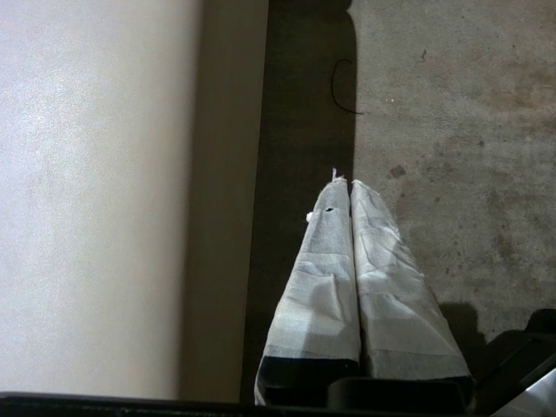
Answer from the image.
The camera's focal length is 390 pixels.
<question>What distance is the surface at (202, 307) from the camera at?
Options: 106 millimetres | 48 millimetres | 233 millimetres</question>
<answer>233 millimetres</answer>
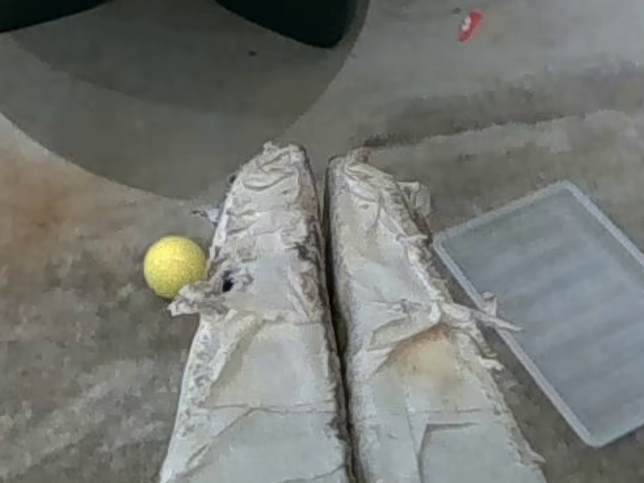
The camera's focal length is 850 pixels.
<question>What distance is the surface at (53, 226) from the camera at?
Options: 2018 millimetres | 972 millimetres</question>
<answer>972 millimetres</answer>
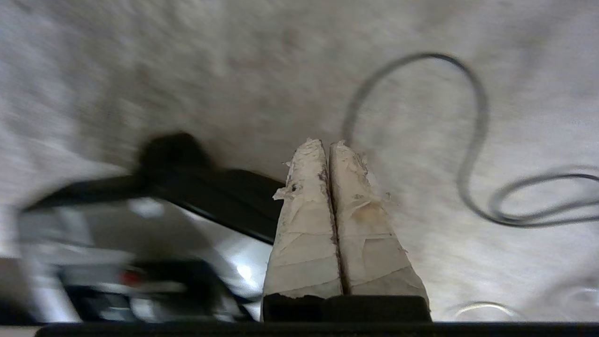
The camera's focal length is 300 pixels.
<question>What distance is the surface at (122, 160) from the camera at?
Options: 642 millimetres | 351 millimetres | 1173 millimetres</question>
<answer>642 millimetres</answer>
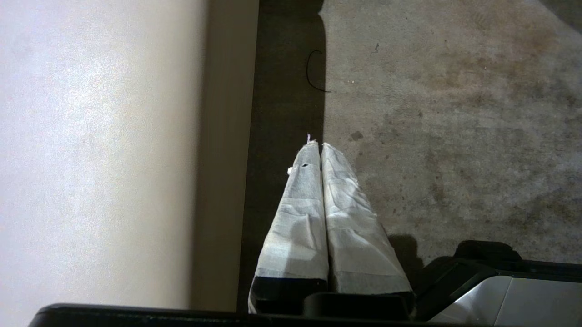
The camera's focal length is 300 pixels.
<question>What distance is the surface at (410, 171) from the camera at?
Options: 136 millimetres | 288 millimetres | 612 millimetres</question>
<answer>612 millimetres</answer>
